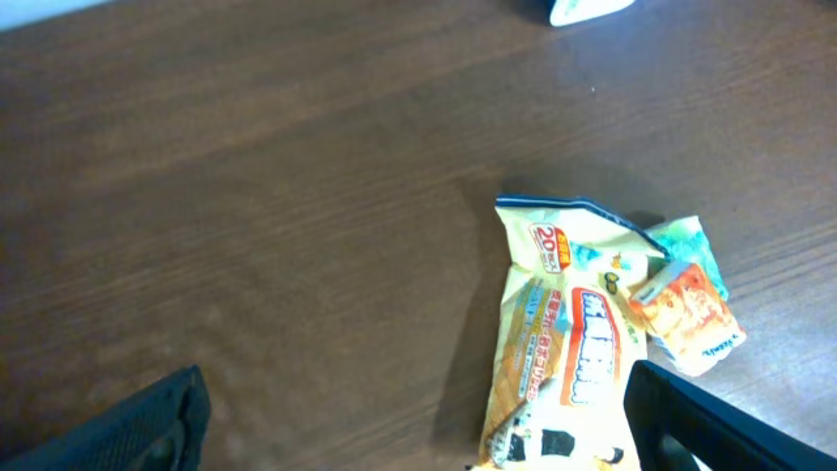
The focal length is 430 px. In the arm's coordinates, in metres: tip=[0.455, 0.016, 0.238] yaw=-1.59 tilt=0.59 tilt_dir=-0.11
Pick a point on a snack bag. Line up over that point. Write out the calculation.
Snack bag: at (570, 344)
Where the gripper would land: (400, 319)
Gap right in the picture ≈ 0.117 m
Gap up in the picture ≈ -0.014 m
Picture right, in the arm's axes = (cos(yaw), sin(yaw)) = (cos(-1.59), sin(-1.59)) = (-0.019, -1.000)
Picture up, in the arm's axes = (-sin(yaw), cos(yaw)) = (1.000, -0.019)
Move = gap right × picture right + gap up × picture up = 0.117 × (-0.019, -1.000) + (-0.014) × (1.000, -0.019) = (-0.016, -0.117) m
Goal = tip + move = (0.455, 0.016) + (-0.016, -0.117) = (0.439, -0.101) m
Distance to move = √((-0.016)² + (-0.117)²) = 0.118 m
Lined up before the move (within 0.02 m)? 0.118 ≥ 0.02, so no
